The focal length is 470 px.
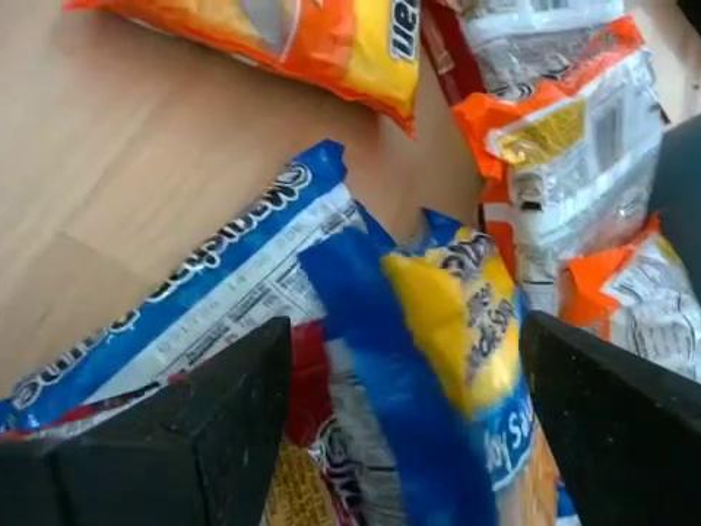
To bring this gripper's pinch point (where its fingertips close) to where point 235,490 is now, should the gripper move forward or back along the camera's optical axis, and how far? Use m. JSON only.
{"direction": "back", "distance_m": 0.037}

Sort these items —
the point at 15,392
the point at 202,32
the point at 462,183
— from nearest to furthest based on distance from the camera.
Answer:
the point at 15,392
the point at 202,32
the point at 462,183

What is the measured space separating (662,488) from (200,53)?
161mm

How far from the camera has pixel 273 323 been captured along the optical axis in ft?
0.33

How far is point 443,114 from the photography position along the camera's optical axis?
0.21m

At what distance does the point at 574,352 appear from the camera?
0.08 m

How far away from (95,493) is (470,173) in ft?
0.64

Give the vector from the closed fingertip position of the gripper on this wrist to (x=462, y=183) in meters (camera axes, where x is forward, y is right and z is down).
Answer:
(0.097, 0.037, -0.053)

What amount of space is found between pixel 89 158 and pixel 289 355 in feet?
0.27

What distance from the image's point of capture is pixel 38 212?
4.82 inches

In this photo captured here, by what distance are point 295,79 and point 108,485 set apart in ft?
0.51

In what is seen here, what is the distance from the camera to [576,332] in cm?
9.1

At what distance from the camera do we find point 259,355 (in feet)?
0.27

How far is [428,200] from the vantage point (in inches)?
7.61

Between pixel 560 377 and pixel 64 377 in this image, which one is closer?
pixel 560 377

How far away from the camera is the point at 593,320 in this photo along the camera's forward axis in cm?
18.3

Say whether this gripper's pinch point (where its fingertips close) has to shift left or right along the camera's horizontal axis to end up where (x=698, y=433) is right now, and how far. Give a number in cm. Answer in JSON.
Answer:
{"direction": "right", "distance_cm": 3.1}

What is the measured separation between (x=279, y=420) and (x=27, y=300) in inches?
2.94

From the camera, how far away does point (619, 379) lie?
0.07 meters

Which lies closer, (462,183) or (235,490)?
(235,490)

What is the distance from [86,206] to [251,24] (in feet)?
0.25

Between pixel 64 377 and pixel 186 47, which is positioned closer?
pixel 64 377

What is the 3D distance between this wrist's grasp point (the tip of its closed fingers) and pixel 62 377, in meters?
0.08

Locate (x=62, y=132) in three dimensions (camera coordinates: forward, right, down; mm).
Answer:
(128, -79, -36)

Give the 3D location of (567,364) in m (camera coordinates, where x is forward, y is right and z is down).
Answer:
(0.085, 0.039, 0.018)

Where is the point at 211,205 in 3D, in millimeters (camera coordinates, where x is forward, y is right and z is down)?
(147, -43, -18)

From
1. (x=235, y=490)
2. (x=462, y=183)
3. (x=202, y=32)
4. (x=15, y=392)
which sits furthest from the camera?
(x=462, y=183)
